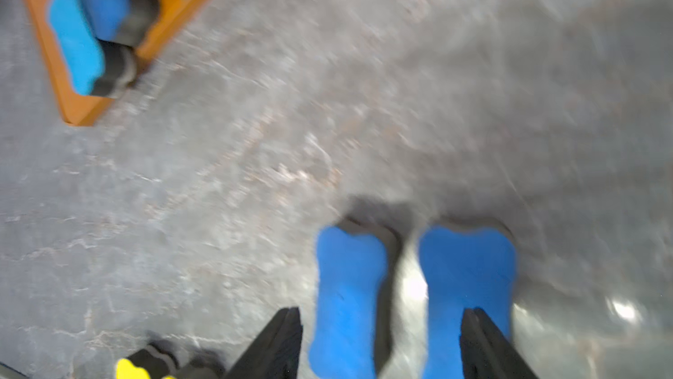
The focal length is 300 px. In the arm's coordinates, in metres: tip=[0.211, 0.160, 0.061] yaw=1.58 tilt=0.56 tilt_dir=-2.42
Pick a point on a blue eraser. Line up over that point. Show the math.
Blue eraser: at (355, 250)
Going straight down, the gripper lands at: (422, 263)
Gap right in the image ≈ -0.025 m
Gap up in the image ≈ 0.009 m
Image right, in the arm's axes = (cos(yaw), sin(yaw)) = (cos(1.58), sin(1.58)) = (-0.009, 1.000)
Image up, in the arm's axes = (-sin(yaw), cos(yaw)) = (-1.000, -0.009)
Move = gap right × image right + gap up × image up = -0.025 × (-0.009, 1.000) + 0.009 × (-1.000, -0.009) = (-0.009, -0.025) m
New position = tip + move = (0.211, 0.160) + (-0.009, -0.025) = (0.202, 0.135) m
Length of the move = √((-0.009)² + (-0.025)²) = 0.027 m
Already lined up (within 0.02 m)? 0.027 ≥ 0.02, so no
